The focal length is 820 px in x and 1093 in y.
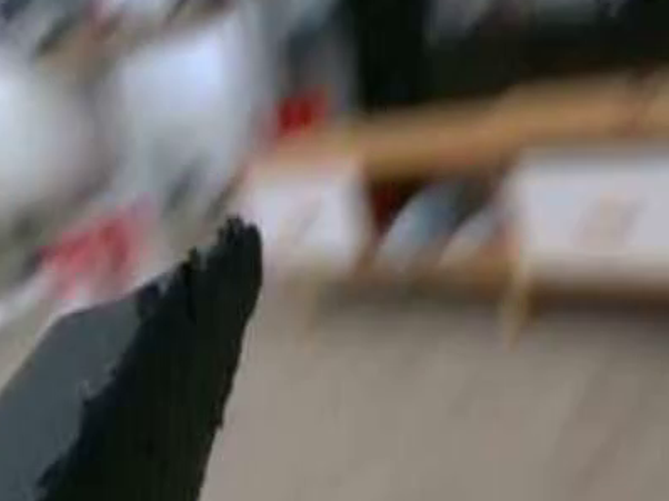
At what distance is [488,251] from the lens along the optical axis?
1905mm

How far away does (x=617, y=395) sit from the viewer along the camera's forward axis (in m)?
1.542

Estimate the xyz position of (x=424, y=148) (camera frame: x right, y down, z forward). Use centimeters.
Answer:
(22.1, -18.2, 194.5)

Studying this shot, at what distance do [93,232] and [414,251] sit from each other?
1.304 metres

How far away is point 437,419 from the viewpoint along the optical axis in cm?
172.7

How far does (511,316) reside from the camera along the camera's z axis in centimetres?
205.0

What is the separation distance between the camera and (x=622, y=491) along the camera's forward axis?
4.223ft

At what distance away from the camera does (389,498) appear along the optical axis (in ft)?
5.031

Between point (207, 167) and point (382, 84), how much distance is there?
1686 mm

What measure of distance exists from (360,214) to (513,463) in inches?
30.12

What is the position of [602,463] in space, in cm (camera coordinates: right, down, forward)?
(47.2, 28.2, 138.0)

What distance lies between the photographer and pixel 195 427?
0.112m

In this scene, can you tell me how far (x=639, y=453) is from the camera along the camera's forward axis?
135.6 centimetres

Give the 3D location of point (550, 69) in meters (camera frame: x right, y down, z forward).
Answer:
(0.519, -0.328, 1.905)

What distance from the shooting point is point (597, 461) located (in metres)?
1.386
